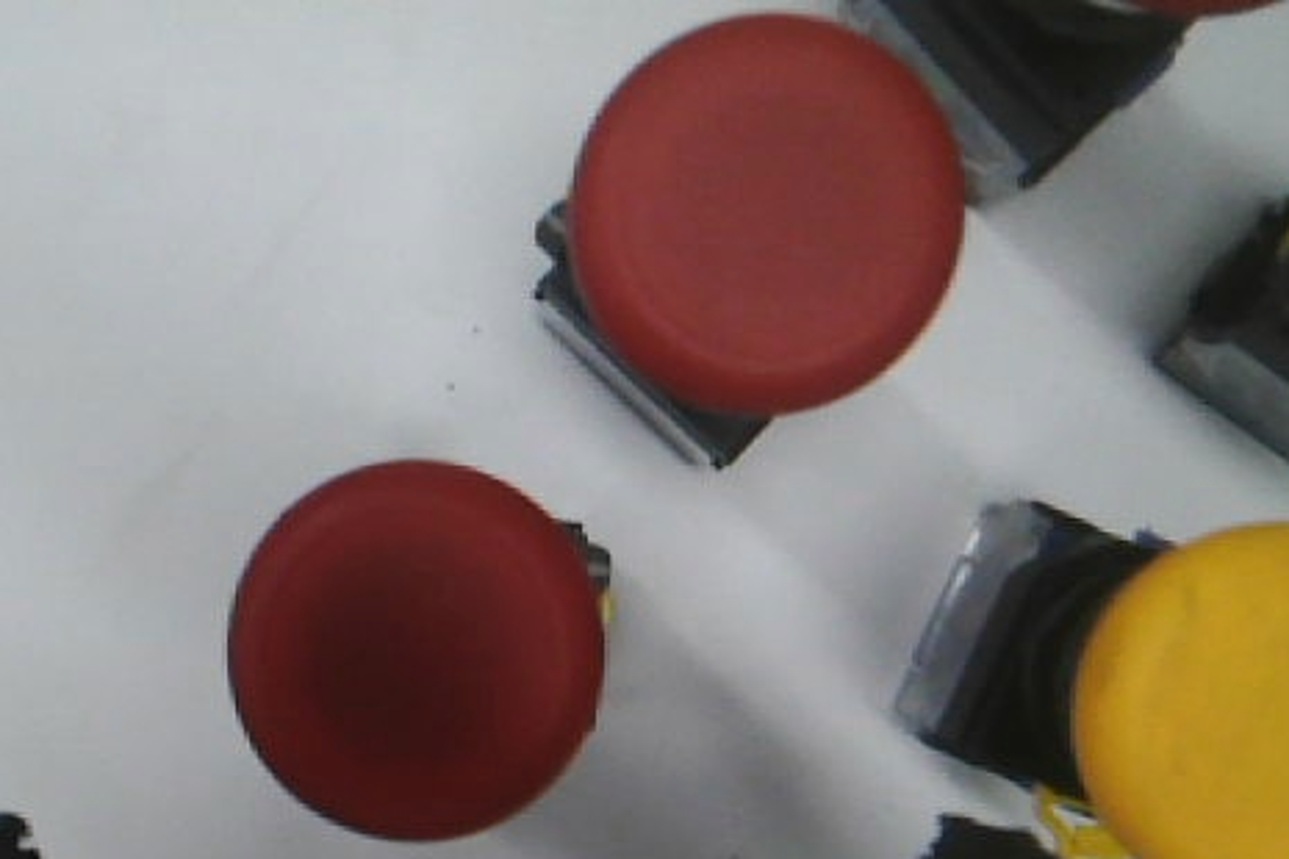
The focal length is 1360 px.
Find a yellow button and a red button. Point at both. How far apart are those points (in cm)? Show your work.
Yellow button: at (1218, 680), depth ≈ 13.6 cm
Red button: at (769, 178), depth ≈ 13.3 cm
Difference across the image ≈ 6.6 cm
Depth difference = 13.6 - 13.3 = 0.3 cm
Total distance = sqrt(difference across the image^2 + depth difference^2) = sqrt(6.6^2 + 0.3^2) = 6.6 cm
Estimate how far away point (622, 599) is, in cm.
21.3
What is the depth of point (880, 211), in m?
0.133
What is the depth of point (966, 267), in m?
0.208
